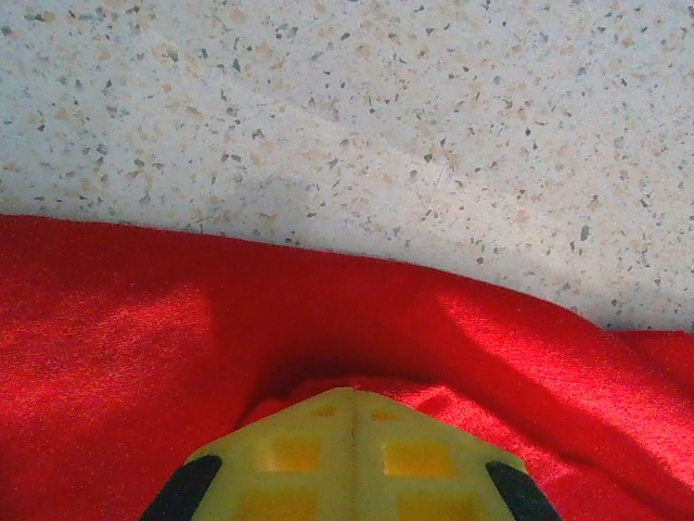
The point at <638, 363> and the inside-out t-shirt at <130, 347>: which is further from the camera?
point at <638, 363>
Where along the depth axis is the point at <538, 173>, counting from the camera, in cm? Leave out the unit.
14.2
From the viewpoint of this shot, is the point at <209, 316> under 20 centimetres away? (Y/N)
Y
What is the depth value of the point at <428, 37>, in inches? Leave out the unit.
5.1
